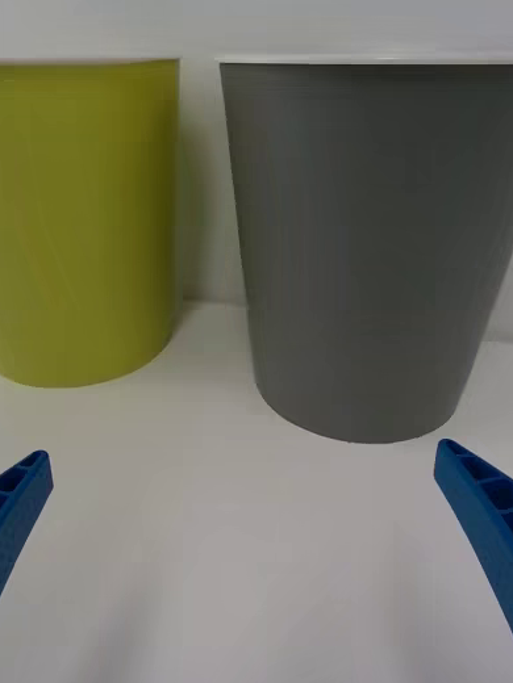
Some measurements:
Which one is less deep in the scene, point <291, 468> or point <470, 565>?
Point <470, 565>
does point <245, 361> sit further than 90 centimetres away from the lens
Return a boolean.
False
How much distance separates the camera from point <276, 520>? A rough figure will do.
29 centimetres
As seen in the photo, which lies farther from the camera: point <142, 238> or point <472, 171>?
Point <142, 238>
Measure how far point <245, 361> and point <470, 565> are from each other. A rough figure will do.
22 centimetres
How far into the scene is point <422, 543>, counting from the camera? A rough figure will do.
28 centimetres
